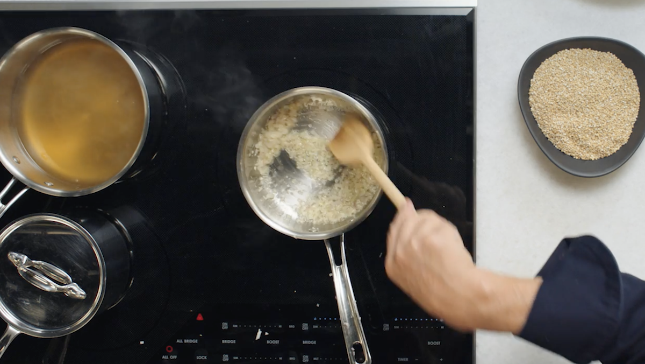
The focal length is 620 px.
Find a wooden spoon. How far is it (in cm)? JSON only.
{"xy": [362, 153], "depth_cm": 70.6}
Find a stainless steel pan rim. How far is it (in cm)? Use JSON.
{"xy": [265, 116], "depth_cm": 72.1}
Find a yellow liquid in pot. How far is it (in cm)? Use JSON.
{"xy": [80, 112], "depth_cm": 72.0}
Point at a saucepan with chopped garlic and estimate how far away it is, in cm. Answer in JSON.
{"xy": [306, 165], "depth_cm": 75.3}
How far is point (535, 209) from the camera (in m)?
0.75
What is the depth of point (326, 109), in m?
0.74
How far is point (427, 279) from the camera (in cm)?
62.2
